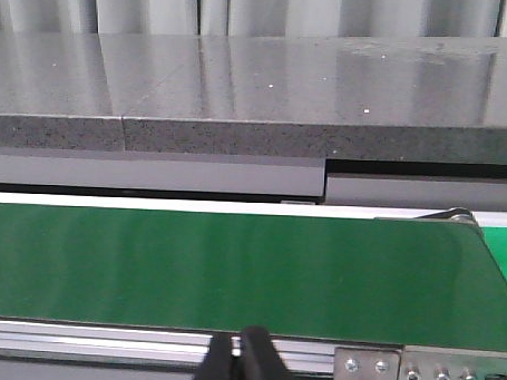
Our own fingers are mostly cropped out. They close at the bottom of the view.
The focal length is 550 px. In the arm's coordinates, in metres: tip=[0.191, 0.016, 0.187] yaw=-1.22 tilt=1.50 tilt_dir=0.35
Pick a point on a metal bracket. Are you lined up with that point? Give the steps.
Metal bracket: pixel (364, 371)
Going straight down, the gripper lands: below the image
Offset right in the image ≈ 0.068 m
Offset up in the image ≈ 0.145 m
Image right, in the arm's axes = (cos(yaw), sin(yaw)) = (cos(-1.22), sin(-1.22)) = (0.344, -0.939)
Image up, in the arm's axes = (-sin(yaw), cos(yaw)) = (0.939, 0.344)
Move = offset right · image right + offset up · image up = 0.068 · (0.344, -0.939) + 0.145 · (0.939, 0.344) = (0.160, -0.014) m
New position = tip + move = (0.191, 0.016) + (0.160, -0.014) = (0.351, 0.002) m
Length of the move = √(0.160² + (-0.014)²) = 0.161 m
Lined up (within 0.02 m)? 0.161 ≥ 0.02, so no
